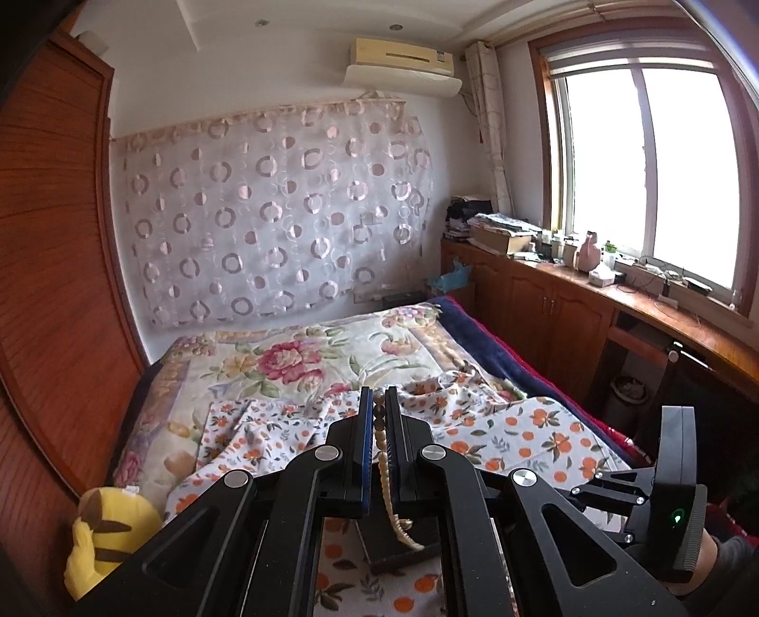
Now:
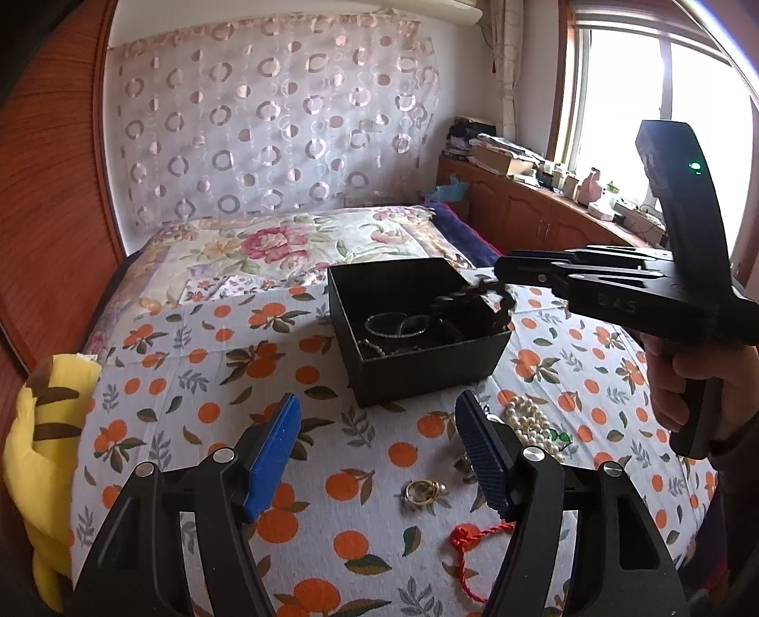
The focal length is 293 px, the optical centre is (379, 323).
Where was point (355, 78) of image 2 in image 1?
[350, 171]
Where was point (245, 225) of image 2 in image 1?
[260, 339]
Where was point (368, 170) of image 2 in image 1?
[373, 263]
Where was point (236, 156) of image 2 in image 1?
[245, 259]
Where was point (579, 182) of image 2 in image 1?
[577, 248]
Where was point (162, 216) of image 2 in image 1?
[178, 315]
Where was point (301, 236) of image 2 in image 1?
[315, 352]
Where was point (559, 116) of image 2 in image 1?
[550, 178]
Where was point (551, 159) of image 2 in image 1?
[548, 227]
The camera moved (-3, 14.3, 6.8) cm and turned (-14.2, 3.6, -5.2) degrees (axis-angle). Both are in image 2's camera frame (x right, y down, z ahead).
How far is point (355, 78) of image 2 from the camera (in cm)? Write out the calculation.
Same point in image 1: (350, 171)
Lens distortion: too large to triangulate
Depth ≈ 143.5 cm
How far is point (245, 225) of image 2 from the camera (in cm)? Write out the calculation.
Same point in image 1: (260, 339)
Lens distortion: too large to triangulate
Depth ≈ 116.5 cm
